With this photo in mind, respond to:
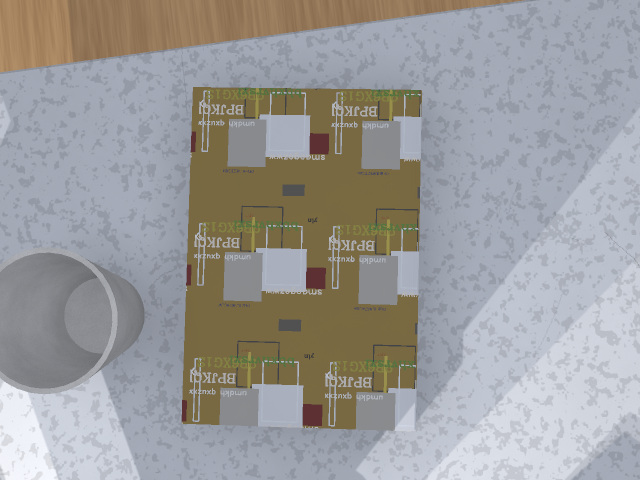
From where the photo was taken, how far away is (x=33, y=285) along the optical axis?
0.524m

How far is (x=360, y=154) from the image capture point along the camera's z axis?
0.552 meters

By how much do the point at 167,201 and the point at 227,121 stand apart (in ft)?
0.233

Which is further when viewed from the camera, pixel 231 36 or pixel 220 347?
pixel 231 36

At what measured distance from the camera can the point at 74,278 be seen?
22.08 inches

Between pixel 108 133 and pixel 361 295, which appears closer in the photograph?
pixel 361 295

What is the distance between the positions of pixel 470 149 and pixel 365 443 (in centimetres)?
20.6

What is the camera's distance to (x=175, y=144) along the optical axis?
0.585m

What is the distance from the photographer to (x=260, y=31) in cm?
122.4

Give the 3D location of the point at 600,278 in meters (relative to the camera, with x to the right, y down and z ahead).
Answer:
(0.183, 0.025, 0.566)

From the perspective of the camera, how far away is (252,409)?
54.6 cm

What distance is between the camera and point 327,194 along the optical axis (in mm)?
552

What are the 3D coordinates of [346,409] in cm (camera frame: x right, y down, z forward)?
(1.7, 10.6, 54.3)

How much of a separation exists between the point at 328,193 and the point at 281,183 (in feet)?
0.101

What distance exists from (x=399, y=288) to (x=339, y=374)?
6.6 centimetres

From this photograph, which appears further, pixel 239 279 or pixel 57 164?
pixel 57 164

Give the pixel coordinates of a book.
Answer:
(303,258)

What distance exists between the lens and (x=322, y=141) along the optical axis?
1.817ft
